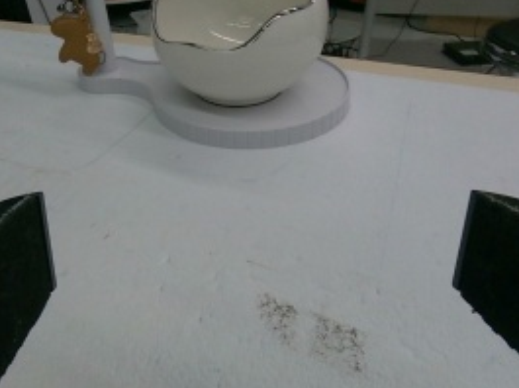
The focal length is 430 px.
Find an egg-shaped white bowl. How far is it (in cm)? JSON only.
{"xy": [239, 10], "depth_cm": 36.4}
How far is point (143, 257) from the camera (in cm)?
23.4
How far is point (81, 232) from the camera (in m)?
0.253
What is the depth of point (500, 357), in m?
0.177
